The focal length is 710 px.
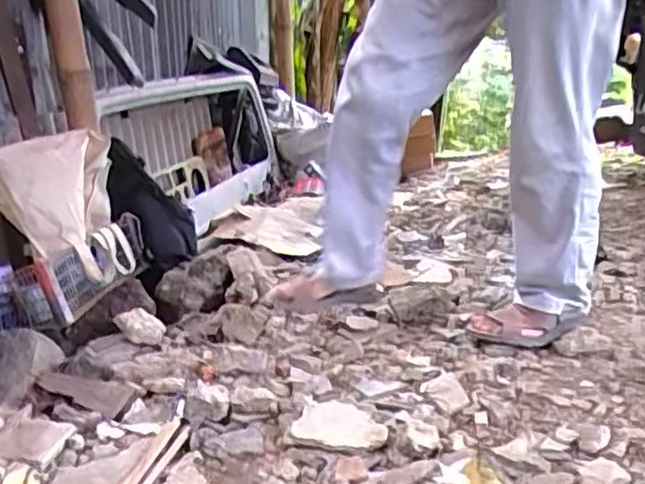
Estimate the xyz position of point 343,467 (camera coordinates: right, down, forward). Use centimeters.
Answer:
(3.2, 34.6, 108.6)

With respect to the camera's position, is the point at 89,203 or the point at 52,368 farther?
the point at 89,203

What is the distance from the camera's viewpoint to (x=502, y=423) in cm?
120.4

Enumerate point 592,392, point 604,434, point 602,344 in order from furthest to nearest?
point 602,344
point 592,392
point 604,434

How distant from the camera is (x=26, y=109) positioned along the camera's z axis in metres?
1.61

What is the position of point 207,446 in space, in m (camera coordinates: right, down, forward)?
(-0.186, 0.331, 1.142)

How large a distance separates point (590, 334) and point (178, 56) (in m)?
1.59

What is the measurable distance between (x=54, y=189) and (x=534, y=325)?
39.70 inches

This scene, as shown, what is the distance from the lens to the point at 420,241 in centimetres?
214.1

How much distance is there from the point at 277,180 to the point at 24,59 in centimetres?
127.9

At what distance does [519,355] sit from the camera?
4.604ft

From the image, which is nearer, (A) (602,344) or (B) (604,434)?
(B) (604,434)

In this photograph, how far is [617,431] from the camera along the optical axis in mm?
1162

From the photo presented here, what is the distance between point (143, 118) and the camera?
2198mm

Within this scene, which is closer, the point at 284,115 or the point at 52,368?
the point at 52,368

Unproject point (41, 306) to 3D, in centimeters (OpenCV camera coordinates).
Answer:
(-55.6, 12.7, 139.4)

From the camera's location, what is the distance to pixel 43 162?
141.1cm

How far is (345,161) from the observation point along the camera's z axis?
4.116ft

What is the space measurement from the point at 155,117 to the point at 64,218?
0.89 metres

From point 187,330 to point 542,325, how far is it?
30.44 inches

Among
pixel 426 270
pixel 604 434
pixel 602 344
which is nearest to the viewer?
pixel 604 434

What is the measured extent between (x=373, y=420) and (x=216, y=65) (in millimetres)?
1648

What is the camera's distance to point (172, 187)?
7.450 feet
